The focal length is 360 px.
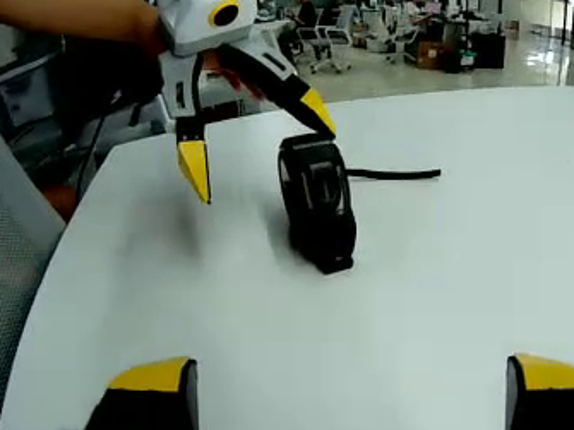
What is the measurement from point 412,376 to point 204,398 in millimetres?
123

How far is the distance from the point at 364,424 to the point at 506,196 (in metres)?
0.283

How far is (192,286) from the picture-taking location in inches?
10.99

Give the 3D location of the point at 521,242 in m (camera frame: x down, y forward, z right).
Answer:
(0.027, 0.267, 0.201)

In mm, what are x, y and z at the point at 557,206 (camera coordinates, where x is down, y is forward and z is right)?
(-5, 300, 278)

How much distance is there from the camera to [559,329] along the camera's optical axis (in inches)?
7.34

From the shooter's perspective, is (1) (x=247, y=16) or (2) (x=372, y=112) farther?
(2) (x=372, y=112)

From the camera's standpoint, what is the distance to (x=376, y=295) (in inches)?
9.80

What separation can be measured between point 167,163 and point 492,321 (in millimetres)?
442

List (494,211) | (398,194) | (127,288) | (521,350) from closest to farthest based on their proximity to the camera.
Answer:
(521,350), (127,288), (494,211), (398,194)

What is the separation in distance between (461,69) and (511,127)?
4.409m

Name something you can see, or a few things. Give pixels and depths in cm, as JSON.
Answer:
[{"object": "tape measure", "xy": [317, 199], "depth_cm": 26.1}]

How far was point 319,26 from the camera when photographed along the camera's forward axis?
435.2cm

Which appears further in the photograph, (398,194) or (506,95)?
(506,95)

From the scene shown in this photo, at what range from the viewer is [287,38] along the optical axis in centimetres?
447.0

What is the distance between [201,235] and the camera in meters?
0.336

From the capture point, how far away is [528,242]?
0.265 metres

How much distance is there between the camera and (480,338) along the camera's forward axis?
199mm
